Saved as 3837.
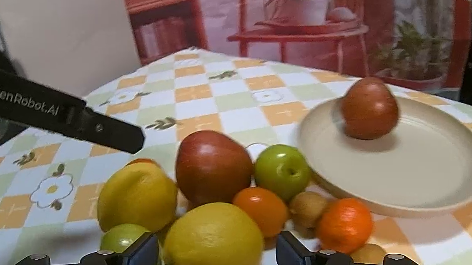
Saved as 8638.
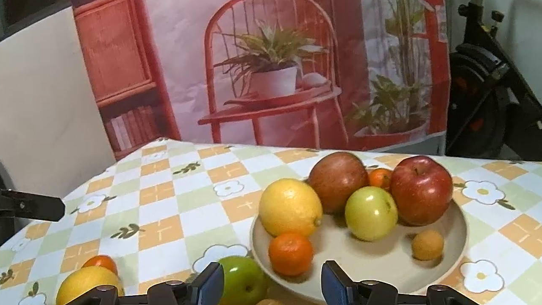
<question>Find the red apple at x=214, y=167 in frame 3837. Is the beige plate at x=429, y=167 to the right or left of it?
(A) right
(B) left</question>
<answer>A</answer>
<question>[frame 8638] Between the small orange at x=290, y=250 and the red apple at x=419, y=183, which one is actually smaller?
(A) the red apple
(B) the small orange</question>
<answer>B</answer>
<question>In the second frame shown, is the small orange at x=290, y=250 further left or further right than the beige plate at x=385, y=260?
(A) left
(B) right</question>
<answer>A</answer>
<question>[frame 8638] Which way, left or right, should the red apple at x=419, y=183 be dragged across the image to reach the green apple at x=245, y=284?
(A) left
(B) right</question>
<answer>A</answer>
